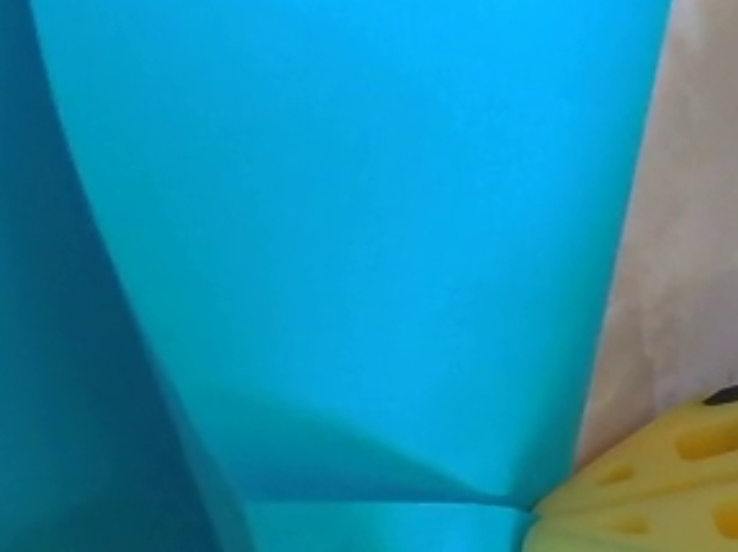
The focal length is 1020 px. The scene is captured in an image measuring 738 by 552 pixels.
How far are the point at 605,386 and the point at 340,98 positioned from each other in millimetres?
65

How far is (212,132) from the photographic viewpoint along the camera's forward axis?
89 millimetres

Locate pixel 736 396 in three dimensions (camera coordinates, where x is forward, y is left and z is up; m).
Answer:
(0.151, -0.054, -0.018)

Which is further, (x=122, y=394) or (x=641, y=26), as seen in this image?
(x=641, y=26)

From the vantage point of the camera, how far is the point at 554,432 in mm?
134

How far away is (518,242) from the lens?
0.401ft

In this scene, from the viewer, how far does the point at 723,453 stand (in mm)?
137

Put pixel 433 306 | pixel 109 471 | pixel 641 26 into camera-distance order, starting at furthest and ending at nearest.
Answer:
pixel 641 26 > pixel 433 306 > pixel 109 471

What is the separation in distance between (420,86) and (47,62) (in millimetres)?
41

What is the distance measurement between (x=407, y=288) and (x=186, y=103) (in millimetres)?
34

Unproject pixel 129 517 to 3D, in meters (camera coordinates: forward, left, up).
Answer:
(0.088, 0.021, -0.022)

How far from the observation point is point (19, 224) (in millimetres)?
78

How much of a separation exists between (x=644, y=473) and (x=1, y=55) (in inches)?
3.69

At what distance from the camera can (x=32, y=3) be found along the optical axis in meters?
0.077

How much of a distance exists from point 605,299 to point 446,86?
4.4 cm

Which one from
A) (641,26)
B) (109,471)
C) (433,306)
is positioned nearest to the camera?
(109,471)

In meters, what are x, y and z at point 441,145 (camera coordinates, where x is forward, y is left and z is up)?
(0.110, -0.008, 0.014)

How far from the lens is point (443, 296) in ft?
0.375

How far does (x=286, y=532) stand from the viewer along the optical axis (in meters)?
0.102

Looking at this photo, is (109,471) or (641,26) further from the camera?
(641,26)

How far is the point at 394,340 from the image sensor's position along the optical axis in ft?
0.359

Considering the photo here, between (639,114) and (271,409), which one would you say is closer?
(271,409)

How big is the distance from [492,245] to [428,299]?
12 mm
